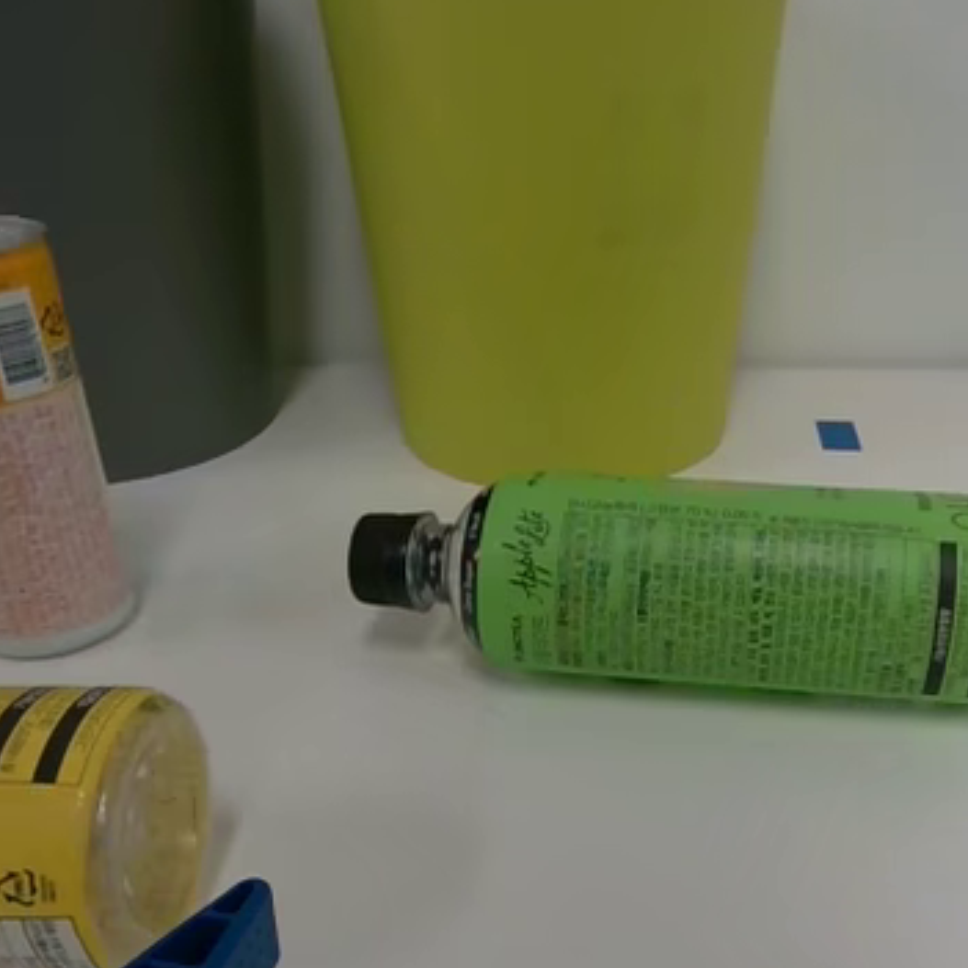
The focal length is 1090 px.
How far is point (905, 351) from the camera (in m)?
0.624
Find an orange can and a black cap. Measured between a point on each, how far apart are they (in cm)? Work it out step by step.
Orange can: pixel (45, 558), depth ≈ 34.1 cm
Black cap: pixel (376, 558), depth ≈ 34.0 cm
Gap across the image ≈ 10.6 cm
Depth gap = 34.1 − 34.0 = 0.1 cm
Straight-line distance = √(gap across the image² + depth gap²) = √(10.6² + 0.1²) = 10.6 cm
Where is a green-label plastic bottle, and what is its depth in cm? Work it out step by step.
Location: (594, 575)
Edge pixels: (685, 682), (696, 481)
Size in pixels = √((696 − 685)² + (682 − 481)²) = 201 px
True size ≈ 6.1 cm
Distance from the camera = focal length × true size ÷ size in pixels = 1090 × 6.1 ÷ 201 = 33.1 cm
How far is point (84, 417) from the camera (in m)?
0.341
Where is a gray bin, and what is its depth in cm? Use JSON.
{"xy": [114, 73], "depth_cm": 40.3}
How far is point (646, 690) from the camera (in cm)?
34.7
